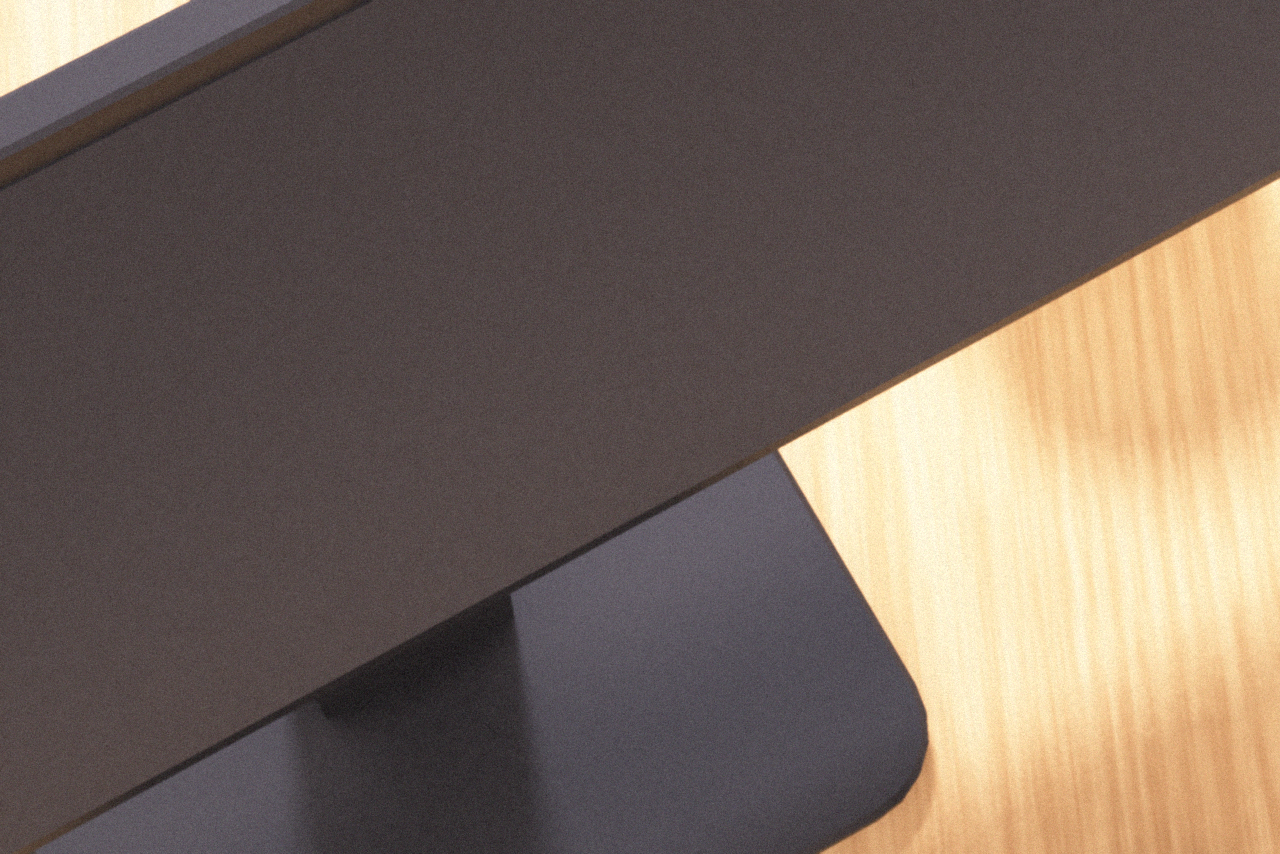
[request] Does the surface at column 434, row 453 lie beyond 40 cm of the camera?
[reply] yes
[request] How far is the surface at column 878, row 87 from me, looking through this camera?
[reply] 60.0 cm
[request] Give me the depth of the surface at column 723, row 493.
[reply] 88.5 cm
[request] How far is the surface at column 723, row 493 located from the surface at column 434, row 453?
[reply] 23.1 cm
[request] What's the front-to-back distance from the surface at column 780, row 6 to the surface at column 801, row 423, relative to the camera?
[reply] 26.3 cm
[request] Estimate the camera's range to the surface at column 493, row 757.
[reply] 86.6 cm
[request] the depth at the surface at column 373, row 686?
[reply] 86.2 cm
